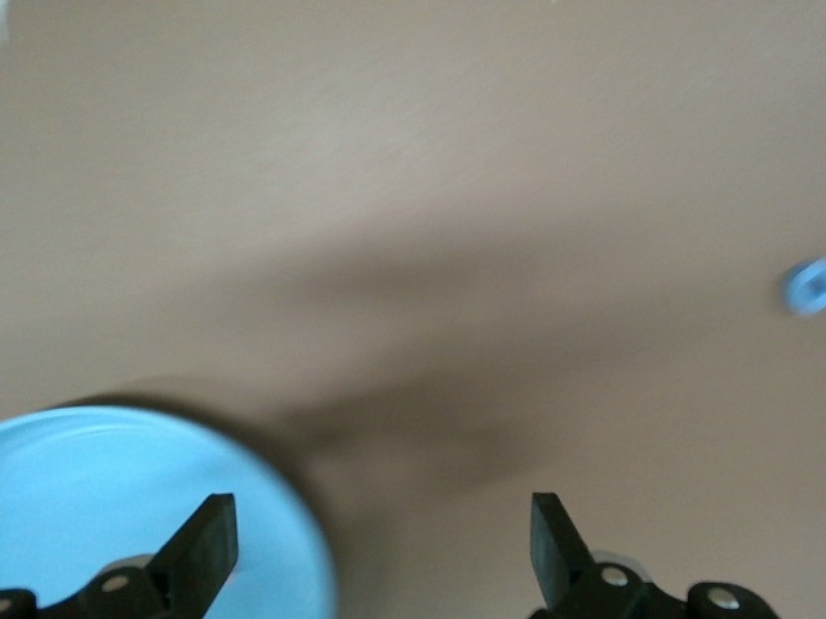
Prompt: Is the blue plate @ 78,489 left or right of the gripper, and by how much?
Response: 15.4 cm left.

